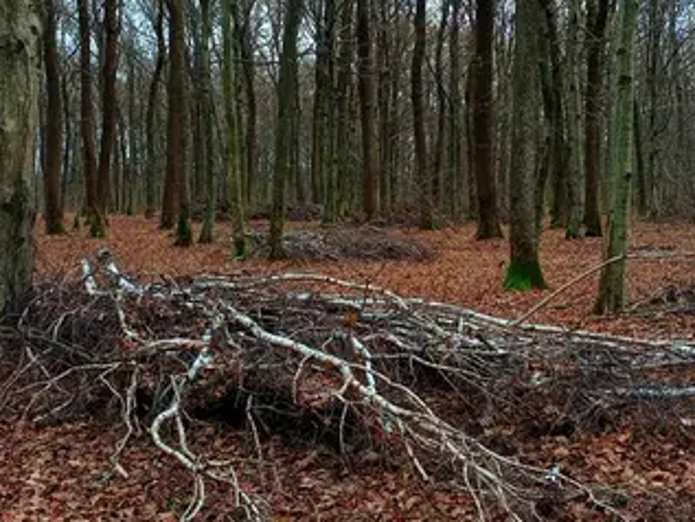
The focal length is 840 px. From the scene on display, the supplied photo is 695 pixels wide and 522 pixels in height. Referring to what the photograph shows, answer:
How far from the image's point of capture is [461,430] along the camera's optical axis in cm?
496

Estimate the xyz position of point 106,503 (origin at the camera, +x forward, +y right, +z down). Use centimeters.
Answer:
(453, -128, 129)

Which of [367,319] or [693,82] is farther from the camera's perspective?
[693,82]

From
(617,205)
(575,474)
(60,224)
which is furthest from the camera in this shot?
(60,224)

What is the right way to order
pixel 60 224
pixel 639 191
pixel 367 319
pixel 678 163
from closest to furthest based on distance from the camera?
pixel 367 319 < pixel 60 224 < pixel 639 191 < pixel 678 163

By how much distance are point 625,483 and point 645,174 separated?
24.6 meters

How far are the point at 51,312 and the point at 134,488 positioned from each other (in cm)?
223

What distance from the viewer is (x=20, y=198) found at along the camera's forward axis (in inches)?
265

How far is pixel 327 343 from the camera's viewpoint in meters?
5.57

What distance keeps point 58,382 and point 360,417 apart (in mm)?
2281

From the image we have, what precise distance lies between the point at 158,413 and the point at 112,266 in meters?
2.63

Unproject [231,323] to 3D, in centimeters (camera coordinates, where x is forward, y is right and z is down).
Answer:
(595, -82, 44)

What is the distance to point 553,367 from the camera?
5529 millimetres

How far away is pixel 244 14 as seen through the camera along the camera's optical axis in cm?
2794

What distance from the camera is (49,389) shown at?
5.72m

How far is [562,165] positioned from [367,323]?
17.1m

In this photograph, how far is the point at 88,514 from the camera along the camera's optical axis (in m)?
4.42

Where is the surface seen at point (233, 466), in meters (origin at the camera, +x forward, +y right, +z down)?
(4.87, -0.65, 1.18)

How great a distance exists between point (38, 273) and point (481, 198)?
10.8 m

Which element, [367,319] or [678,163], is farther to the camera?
[678,163]

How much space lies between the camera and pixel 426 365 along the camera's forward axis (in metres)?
5.59

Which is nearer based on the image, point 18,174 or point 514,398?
point 514,398

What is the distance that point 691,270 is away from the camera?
38.7 ft
